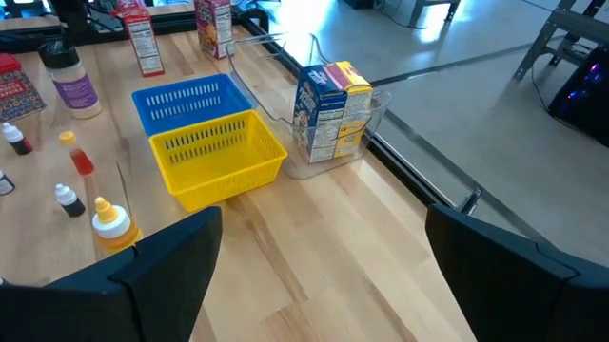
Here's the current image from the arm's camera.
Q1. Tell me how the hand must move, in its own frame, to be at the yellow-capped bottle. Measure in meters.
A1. left 0.173 m, down 0.093 m and forward 0.140 m

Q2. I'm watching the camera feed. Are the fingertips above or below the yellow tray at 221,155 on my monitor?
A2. below

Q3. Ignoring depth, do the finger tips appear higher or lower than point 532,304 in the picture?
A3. higher

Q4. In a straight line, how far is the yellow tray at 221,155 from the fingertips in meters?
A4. 0.384 m

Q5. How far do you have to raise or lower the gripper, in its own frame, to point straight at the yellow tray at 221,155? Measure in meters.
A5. down 0.087 m

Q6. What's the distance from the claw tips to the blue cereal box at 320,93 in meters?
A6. 0.301 m

